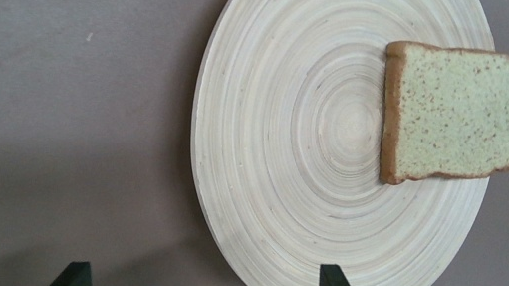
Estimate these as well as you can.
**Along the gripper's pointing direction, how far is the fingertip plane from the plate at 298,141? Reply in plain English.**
The gripper's remaining advance to be level with the plate at 298,141 is 0.124 m.

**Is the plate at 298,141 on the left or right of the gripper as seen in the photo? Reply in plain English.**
Relative to my fingers, the plate at 298,141 is on my right.

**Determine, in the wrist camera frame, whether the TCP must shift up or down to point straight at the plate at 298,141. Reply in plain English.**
In the camera picture, the jaws need to travel toward the plate at 298,141 by going up.

